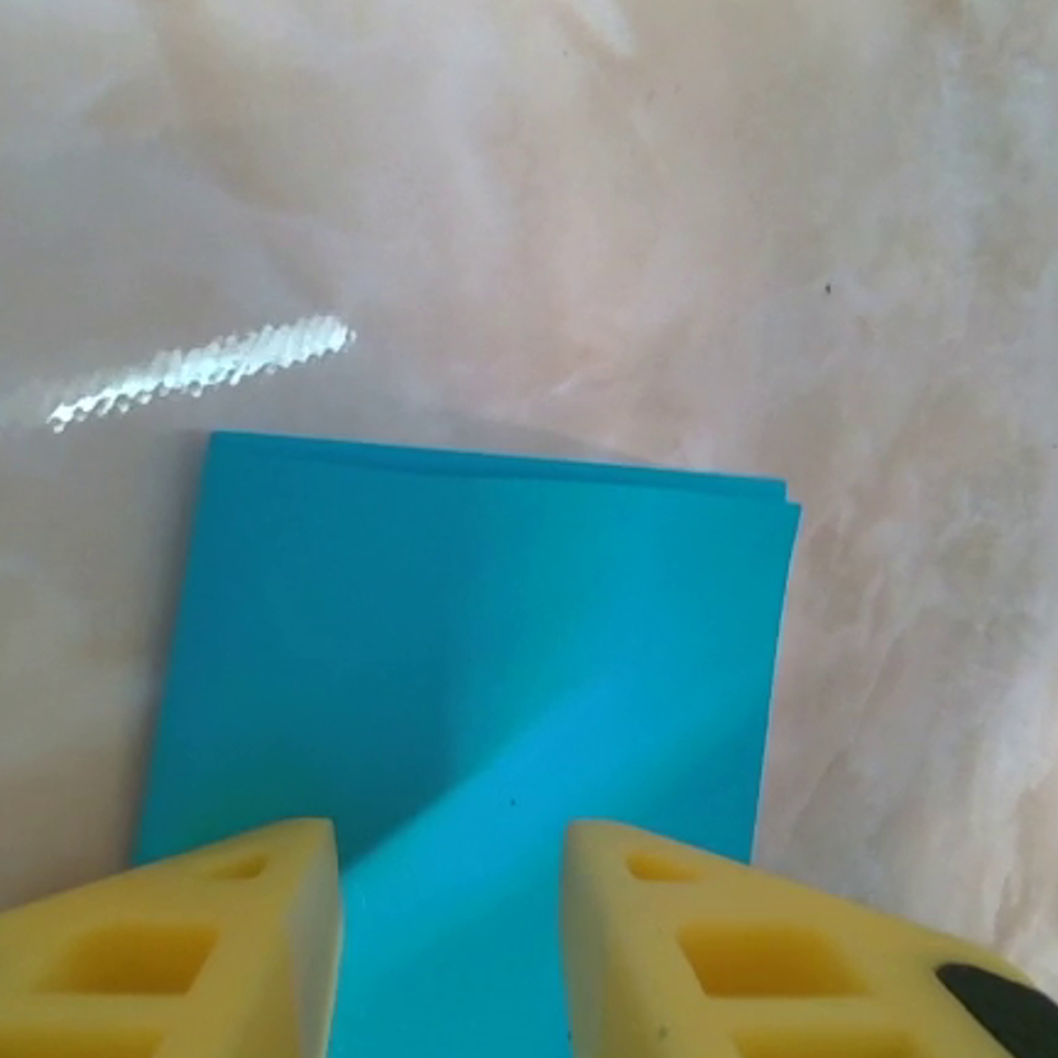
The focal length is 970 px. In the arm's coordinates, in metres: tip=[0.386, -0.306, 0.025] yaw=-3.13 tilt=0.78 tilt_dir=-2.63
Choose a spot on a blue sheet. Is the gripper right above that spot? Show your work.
Blue sheet: pixel (451, 655)
Where the gripper would land: (393, 832)
Error right in the image ≈ 0.007 m
Error up in the image ≈ 0.018 m
Image right, in the arm's axes = (cos(yaw), sin(yaw)) = (cos(-3.13), sin(-3.13)) = (-1.000, -0.012)
Image up, in the arm's axes = (-sin(yaw), cos(yaw)) = (0.012, -1.000)
Move = error right × image right + error up × image up = 0.007 × (-1.000, -0.012) + 0.018 × (0.012, -1.000) = (-0.007, -0.018) m
New position = tip + move = (0.386, -0.306) + (-0.007, -0.018) = (0.379, -0.324) m
Distance to move = √((-0.007)² + (-0.018)²) = 0.019 m
Lined up (within 0.02 m)? 0.019 < 0.02, so yes
